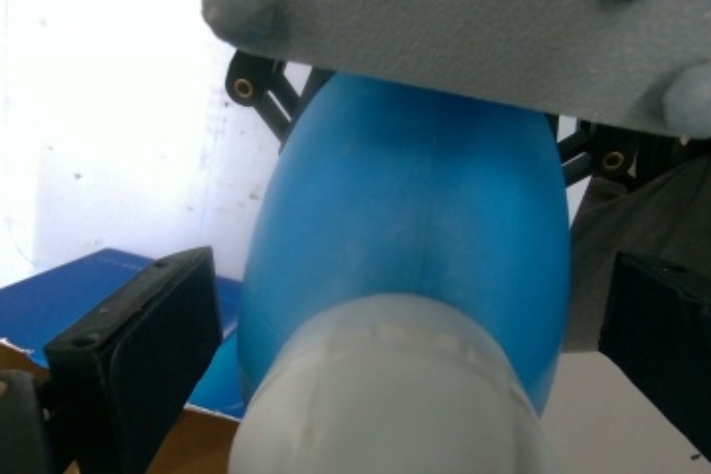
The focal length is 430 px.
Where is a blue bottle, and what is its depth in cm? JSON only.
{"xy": [415, 202], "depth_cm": 7.2}
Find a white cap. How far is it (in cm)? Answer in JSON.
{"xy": [390, 397], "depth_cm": 4.9}
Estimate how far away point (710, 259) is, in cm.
40.6
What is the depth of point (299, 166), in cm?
8.1
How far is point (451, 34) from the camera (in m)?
0.060
